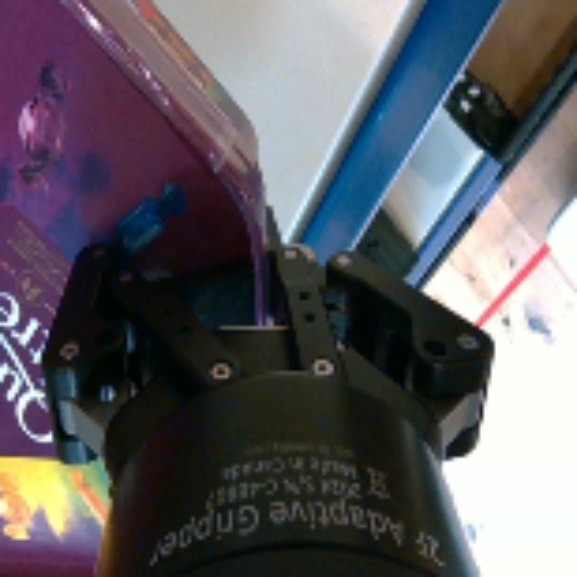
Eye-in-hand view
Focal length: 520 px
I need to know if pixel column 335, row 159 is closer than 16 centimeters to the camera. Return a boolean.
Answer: false
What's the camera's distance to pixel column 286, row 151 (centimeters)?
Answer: 27.6 centimeters
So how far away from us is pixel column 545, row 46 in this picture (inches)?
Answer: 19.7 inches
